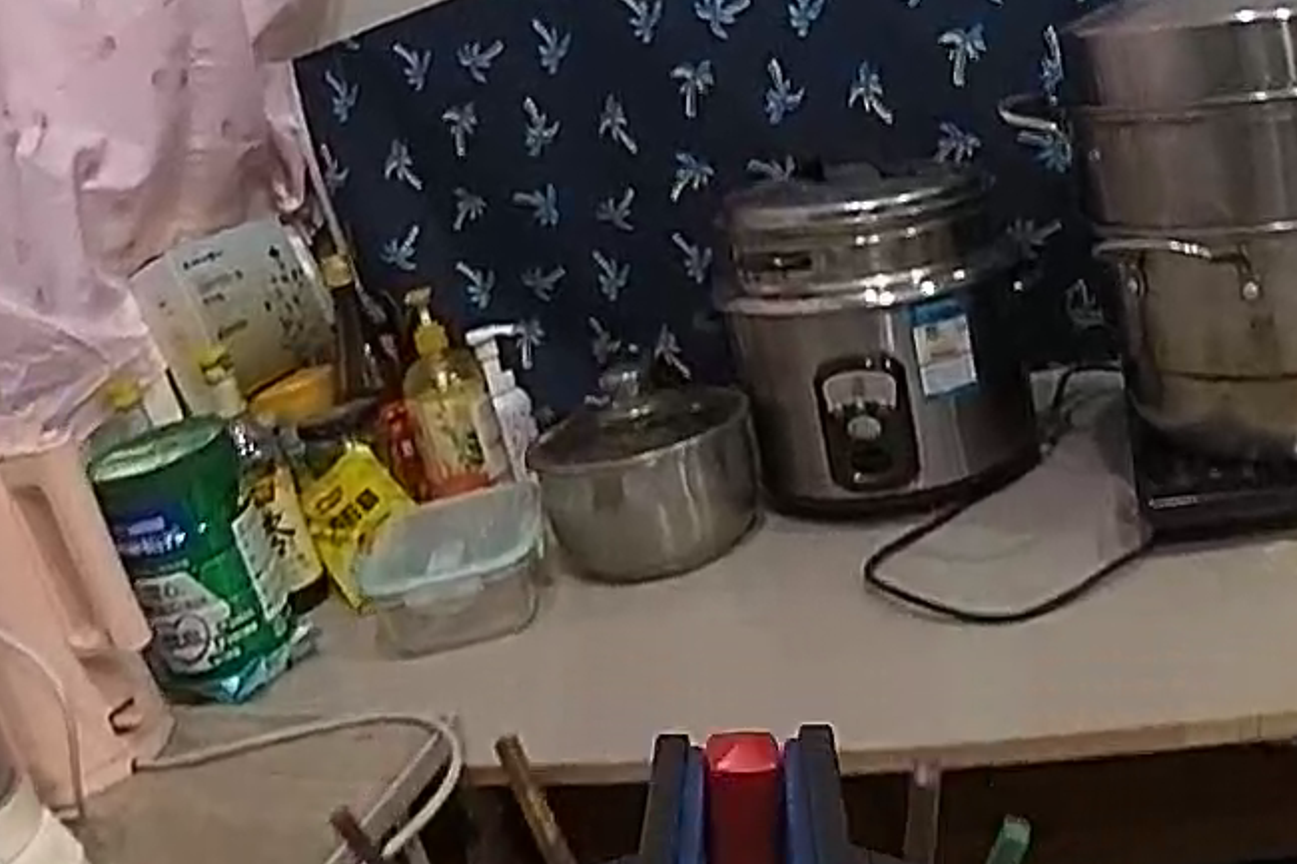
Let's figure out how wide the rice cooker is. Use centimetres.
Approx. 23.0cm.

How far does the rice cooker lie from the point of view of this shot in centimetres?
Approx. 92.4cm.

